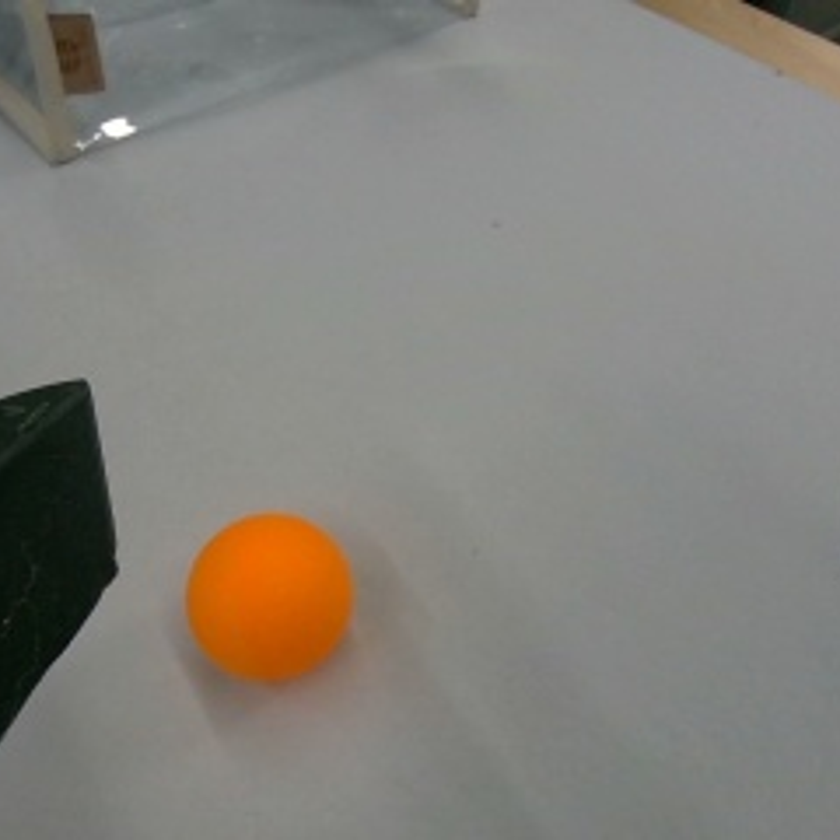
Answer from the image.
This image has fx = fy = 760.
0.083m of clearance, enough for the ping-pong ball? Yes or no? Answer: Yes.
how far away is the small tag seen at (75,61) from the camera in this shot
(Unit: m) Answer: 0.312
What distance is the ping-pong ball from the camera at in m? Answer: 0.172
